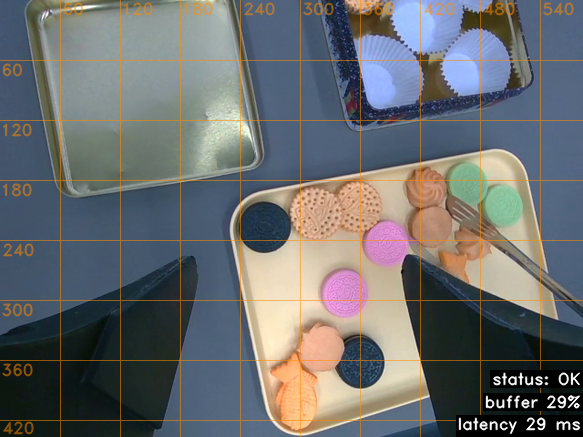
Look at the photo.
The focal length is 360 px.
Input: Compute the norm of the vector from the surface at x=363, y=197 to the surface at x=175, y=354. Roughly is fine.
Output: ~24 cm
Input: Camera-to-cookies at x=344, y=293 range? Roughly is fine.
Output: ~33 cm
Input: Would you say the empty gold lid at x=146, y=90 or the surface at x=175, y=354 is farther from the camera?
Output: the empty gold lid at x=146, y=90
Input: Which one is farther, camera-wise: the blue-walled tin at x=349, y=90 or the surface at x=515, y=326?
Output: the blue-walled tin at x=349, y=90
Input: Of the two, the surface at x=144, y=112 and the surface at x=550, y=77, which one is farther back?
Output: the surface at x=550, y=77
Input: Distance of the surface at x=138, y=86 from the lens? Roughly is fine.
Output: ~32 cm
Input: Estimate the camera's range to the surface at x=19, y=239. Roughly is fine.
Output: ~29 cm
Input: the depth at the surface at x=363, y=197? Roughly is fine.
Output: ~33 cm
